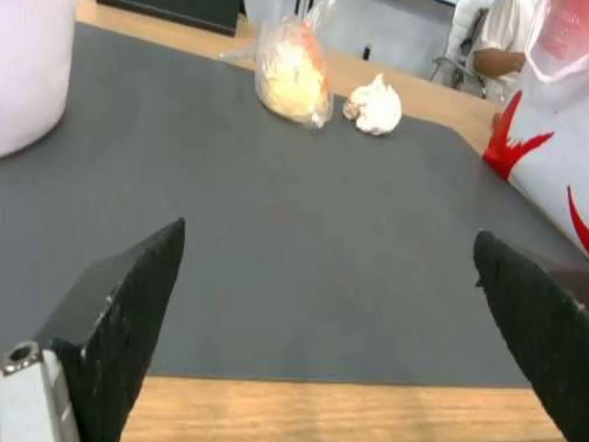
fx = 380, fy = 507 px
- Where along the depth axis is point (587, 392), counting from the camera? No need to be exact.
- The z-distance from the camera to point (587, 392) is 8 centimetres.
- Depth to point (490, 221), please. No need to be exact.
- The distance from the camera to point (490, 221) comes out to 39 centimetres.
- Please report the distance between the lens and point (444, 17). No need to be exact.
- The scene depth at point (444, 17) is 353 centimetres.
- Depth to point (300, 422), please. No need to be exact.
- The distance from the camera to point (300, 422) comes out to 17 centimetres.
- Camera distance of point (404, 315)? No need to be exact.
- Seen from the camera, point (404, 315) lies at a depth of 25 centimetres.
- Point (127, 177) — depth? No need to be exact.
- The distance from the camera to point (127, 177) is 27 centimetres.
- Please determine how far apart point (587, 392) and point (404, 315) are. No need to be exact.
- The 3D distance between point (587, 392) and point (404, 315) comes to 17 centimetres.
